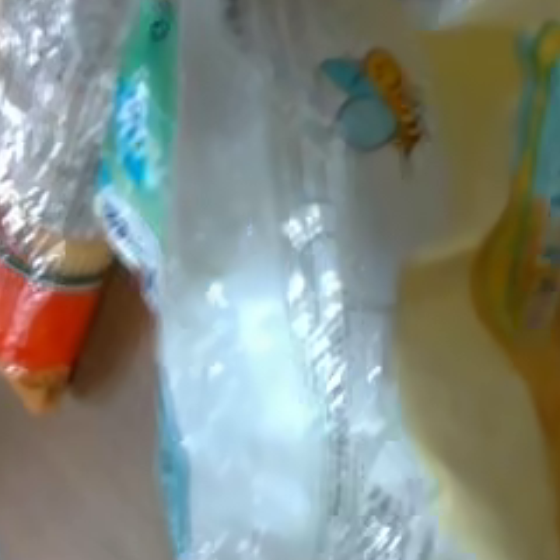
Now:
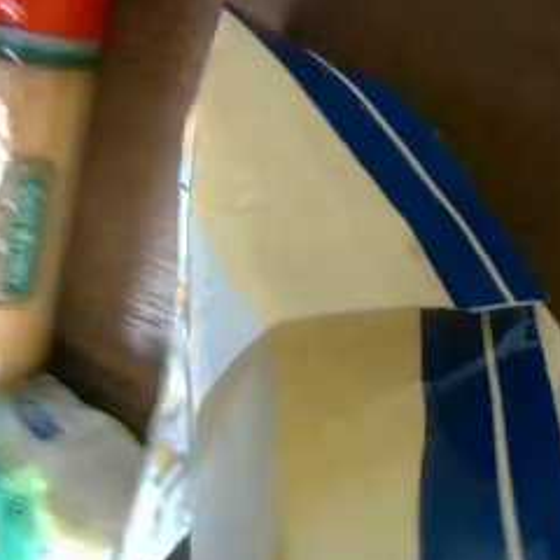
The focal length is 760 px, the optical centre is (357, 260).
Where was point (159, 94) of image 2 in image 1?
out of view
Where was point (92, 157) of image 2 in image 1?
out of view
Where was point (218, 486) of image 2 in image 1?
moved
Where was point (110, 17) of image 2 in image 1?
out of view
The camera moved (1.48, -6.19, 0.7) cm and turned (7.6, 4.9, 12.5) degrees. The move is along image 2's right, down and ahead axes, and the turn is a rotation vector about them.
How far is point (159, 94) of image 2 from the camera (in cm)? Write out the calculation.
Match in image 1: out of view, so can't triangulate
Depth ≈ 15.5 cm
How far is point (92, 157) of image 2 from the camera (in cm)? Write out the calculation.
Match in image 1: out of view, so can't triangulate
Depth ≈ 16.8 cm
